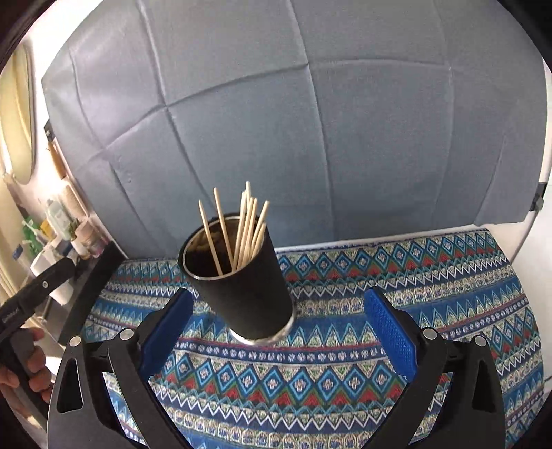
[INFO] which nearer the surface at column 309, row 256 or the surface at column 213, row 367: the surface at column 213, row 367
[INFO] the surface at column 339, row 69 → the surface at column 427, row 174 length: 0.21 metres
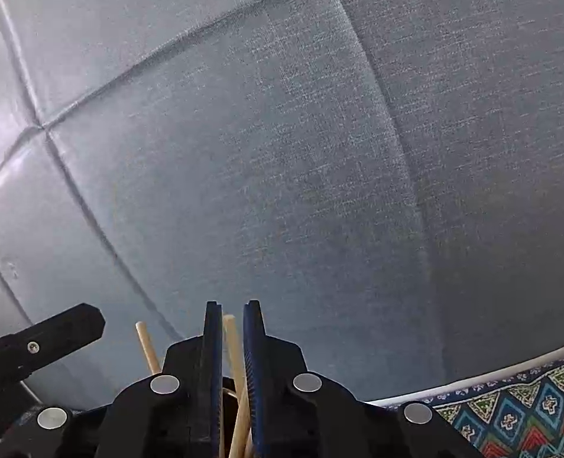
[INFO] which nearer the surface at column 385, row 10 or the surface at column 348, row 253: the surface at column 385, row 10
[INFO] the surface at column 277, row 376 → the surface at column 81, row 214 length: 0.22 metres
